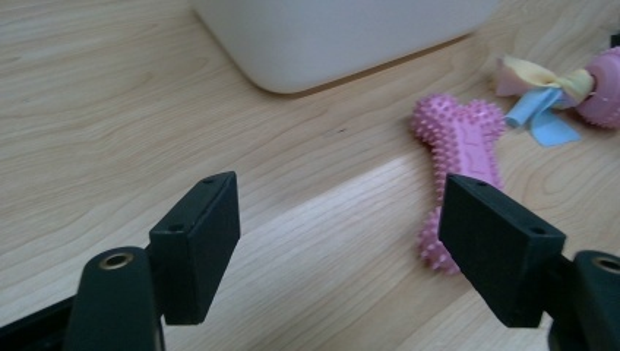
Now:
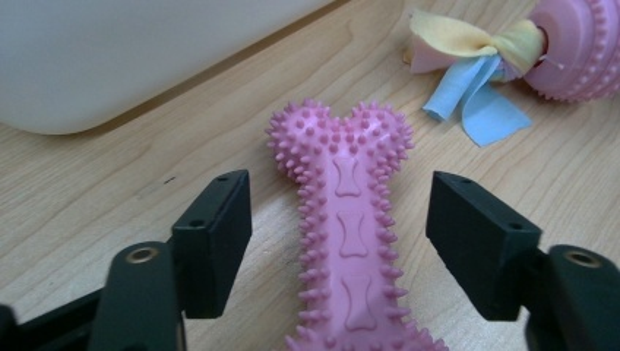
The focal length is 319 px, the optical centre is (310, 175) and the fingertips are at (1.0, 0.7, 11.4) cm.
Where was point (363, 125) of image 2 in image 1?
[478, 110]
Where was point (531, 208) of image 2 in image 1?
[578, 188]
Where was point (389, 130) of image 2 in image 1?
[493, 116]
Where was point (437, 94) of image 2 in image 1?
[516, 108]
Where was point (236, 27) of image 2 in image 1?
[391, 46]
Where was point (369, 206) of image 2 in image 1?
[484, 152]
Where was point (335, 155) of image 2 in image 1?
[461, 123]
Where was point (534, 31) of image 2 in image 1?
[587, 76]
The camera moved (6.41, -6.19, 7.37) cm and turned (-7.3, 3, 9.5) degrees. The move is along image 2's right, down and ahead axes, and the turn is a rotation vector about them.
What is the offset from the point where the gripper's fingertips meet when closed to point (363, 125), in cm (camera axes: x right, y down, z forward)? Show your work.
Same point in image 1: (478, 110)
Lens distortion: small
Corrected for the turn = (478, 110) rotated by (7.3, -3, -9.5) degrees = (447, 42)
Shift in x = 447 - 363 = 84 px
Pixels from centre = 447 - 310 = 137 px
Depth = (focal length · move right - pixels from centre · move ahead) / shift = (319 · 6.41 - 137 · 7.37) / 84 = (2044.79 - 1009.69) / 84 = 1035.1 / 84 = 12.3 cm
Right of the camera = (x - centre x) · depth / focal length = (363 - 310) · 12.3 / 319 = 2.0 cm
Down from the camera = (y - centre y) · depth / focal length = (125 - 175) · 12.3 / 319 = -1.9 cm
Offset = (right, down, depth) - fingertips = (2.0, -1.9, 12.3) - (1.0, 0.7, 11.4) = (1.0, -2.6, 0.9) cm
Between the fingers? no
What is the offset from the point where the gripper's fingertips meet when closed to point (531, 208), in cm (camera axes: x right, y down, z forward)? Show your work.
Same point in image 1: (578, 188)
Lens distortion: small
Corrected for the turn = (578, 188) rotated by (7.3, -3, -9.5) degrees = (549, 106)
Shift in y = 106 - 208 = -102 px
Pixels from centre = 106 - 175 = -69 px
Depth = (focal length · move down - pixels from centre · move ahead) / shift = (319 · (-6.19) - (-69) · 7.37) / (-102) = (-1974.61 - (-508.53)) / (-102) = -1466.08 / (-102) = 14.4 cm
Right of the camera = (x - centre x) · depth / focal length = (531 - 310) · 14.4 / 319 = 10.0 cm
Down from the camera = (y - centre y) · depth / focal length = (208 - 175) · 14.4 / 319 = 1.5 cm
Offset = (right, down, depth) - fingertips = (10.0, 1.5, 14.4) - (1.0, 0.7, 11.4) = (9.0, 0.8, 3.0) cm
Between the fingers? no
